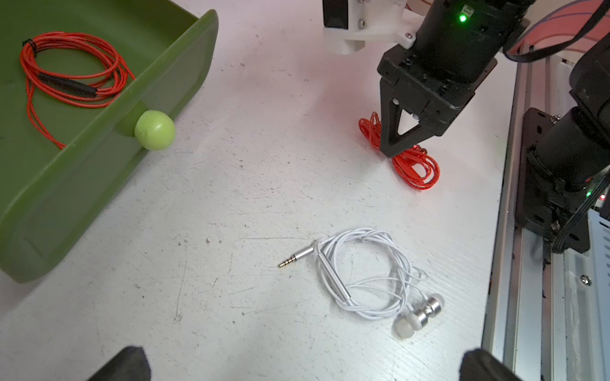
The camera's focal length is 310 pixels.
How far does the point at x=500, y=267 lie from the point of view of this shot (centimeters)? Close to 27.5 centimeters.
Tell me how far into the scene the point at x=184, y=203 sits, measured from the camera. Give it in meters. 0.259 meters, roughly.
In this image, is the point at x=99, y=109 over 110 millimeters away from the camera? Yes.
